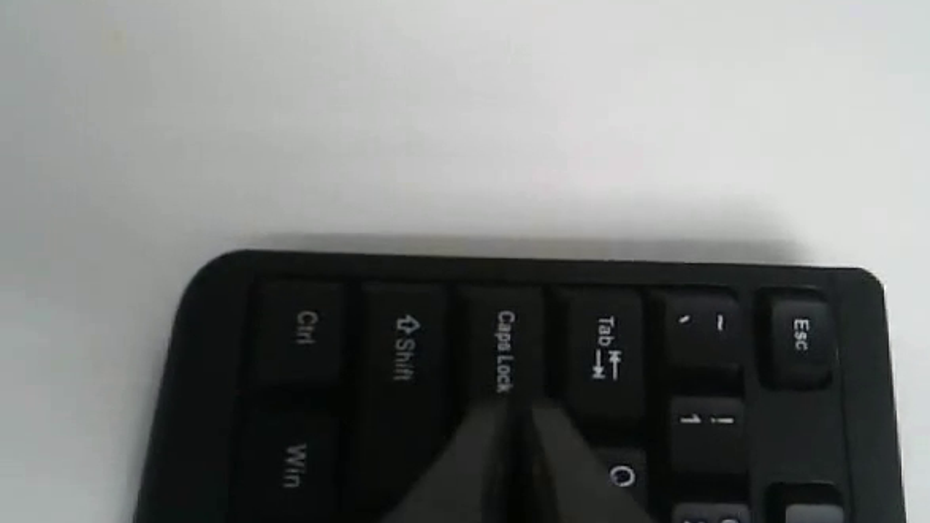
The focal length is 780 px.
Query: Before grasping the keyboard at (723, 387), does the gripper need to go left?
Result: no
Query: How much more must the gripper move forward for its fingers to be level with the keyboard? Give it in centimeters.
Result: 3.2
